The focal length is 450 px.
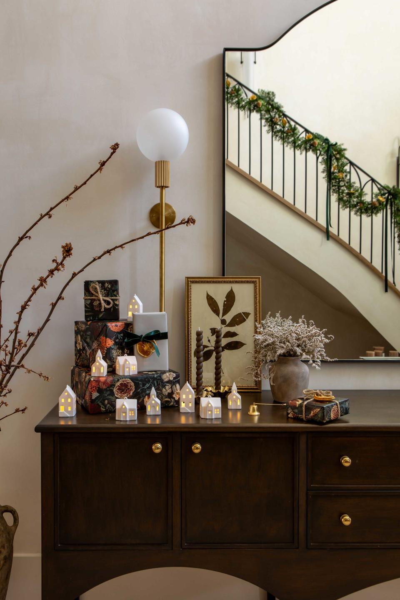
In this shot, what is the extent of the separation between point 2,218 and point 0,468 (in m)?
1.08

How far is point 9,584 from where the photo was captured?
1.93 m

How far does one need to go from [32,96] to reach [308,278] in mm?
1411

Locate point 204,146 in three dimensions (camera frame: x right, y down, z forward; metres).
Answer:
(0.02, -0.66, 1.94)

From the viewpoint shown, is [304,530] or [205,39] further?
[205,39]

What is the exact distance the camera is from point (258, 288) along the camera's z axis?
1.91 meters

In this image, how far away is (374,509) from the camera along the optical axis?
1.41m

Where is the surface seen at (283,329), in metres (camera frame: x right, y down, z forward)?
(0.31, 0.11, 1.68)

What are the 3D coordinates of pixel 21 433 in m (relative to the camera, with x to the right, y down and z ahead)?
(-0.77, 0.58, 1.96)

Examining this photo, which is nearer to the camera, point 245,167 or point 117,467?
point 117,467

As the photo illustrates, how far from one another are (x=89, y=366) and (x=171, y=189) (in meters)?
0.82

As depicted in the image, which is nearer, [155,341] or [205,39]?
[155,341]

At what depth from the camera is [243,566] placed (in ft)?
4.64

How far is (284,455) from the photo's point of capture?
1.42 meters

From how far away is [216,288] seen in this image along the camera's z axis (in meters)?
1.90

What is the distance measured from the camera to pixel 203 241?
1.95m

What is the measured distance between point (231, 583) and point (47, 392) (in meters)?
1.14

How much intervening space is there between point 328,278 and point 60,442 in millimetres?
1230

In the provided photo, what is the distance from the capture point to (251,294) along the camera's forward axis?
1.91 metres

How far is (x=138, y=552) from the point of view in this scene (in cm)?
141

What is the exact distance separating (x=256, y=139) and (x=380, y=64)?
24.1 inches
